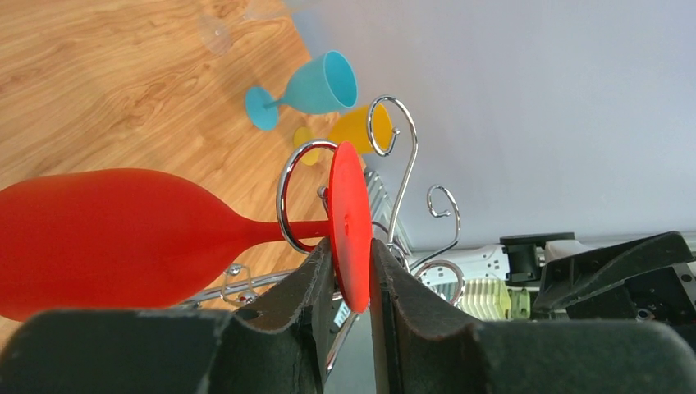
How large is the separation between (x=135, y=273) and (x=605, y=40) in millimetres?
730

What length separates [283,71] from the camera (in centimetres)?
66.2

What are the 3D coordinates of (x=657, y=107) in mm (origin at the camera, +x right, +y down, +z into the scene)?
(531, -164, 615)

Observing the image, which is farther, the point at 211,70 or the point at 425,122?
the point at 425,122

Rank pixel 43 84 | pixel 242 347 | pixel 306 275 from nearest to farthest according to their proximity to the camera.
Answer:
pixel 242 347, pixel 306 275, pixel 43 84

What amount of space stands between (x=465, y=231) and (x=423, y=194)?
6.11 inches

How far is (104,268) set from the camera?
146mm

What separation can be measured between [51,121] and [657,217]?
1026 millimetres

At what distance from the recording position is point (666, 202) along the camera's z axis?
0.71 m

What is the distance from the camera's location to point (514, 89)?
681mm

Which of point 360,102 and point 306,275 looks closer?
point 306,275

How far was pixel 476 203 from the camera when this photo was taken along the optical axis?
87.6 centimetres

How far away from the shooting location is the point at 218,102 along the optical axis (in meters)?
0.53

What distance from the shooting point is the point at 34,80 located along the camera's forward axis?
342mm

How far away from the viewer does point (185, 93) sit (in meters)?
0.48

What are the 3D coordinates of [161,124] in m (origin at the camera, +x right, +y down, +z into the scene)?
(-0.245, -0.096, 0.446)

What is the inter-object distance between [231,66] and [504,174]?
605 millimetres
